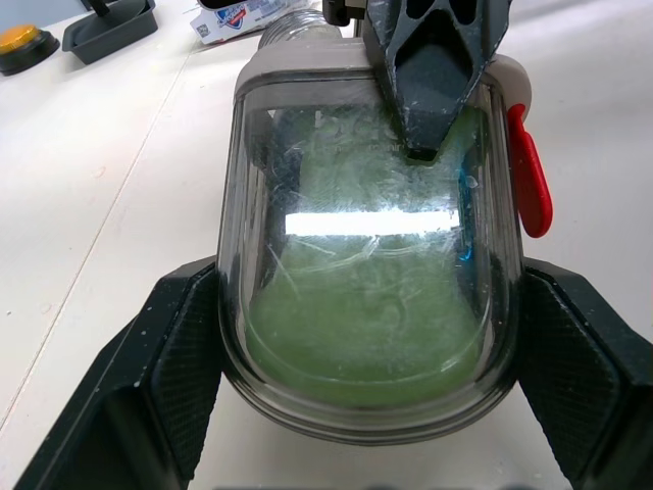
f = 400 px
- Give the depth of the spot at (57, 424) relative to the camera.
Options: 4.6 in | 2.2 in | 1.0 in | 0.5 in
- 2.2 in
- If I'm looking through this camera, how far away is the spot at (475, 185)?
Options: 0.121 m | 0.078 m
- 0.078 m
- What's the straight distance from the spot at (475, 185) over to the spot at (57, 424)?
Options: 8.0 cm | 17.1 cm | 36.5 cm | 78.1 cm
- 8.0 cm
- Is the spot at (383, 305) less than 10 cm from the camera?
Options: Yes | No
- Yes
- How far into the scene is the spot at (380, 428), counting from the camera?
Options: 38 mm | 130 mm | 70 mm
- 70 mm
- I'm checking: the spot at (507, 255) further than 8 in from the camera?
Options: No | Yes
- No
